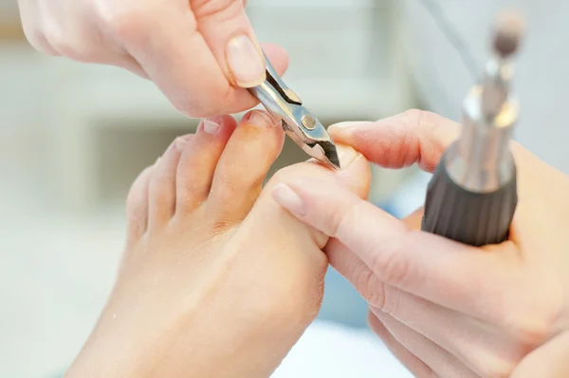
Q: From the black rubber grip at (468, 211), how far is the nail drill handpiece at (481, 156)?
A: About 3.4 cm
